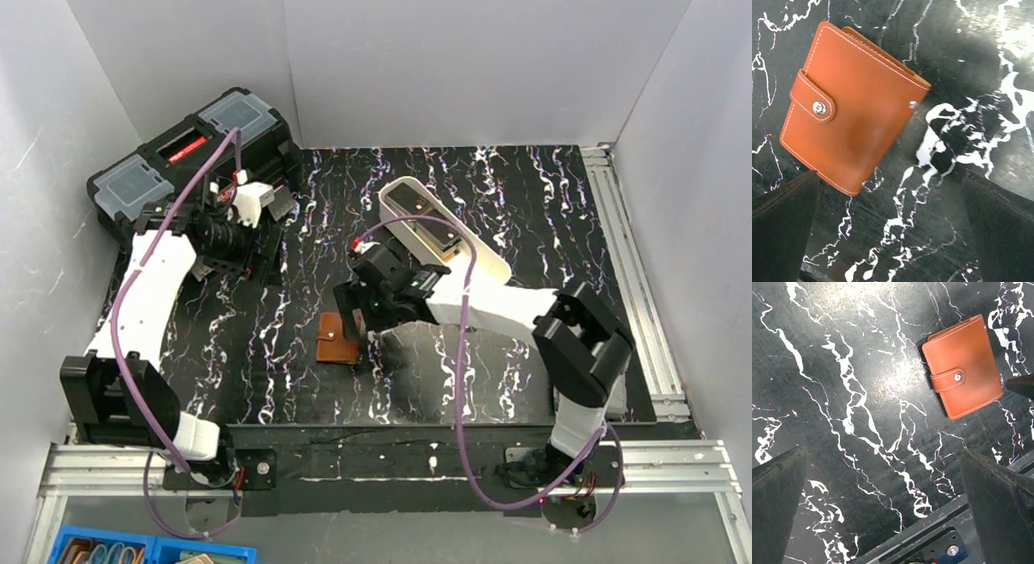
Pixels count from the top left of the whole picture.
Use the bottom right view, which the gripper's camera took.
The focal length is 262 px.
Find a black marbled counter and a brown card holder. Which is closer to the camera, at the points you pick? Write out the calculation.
Black marbled counter: at (756, 365), depth ≈ 27.2 cm
Brown card holder: at (961, 366), depth ≈ 30.5 cm
Comparison: 27.2 < 30.5
Answer: black marbled counter
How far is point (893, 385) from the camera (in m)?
0.311
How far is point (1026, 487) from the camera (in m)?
0.086
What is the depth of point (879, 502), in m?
0.361
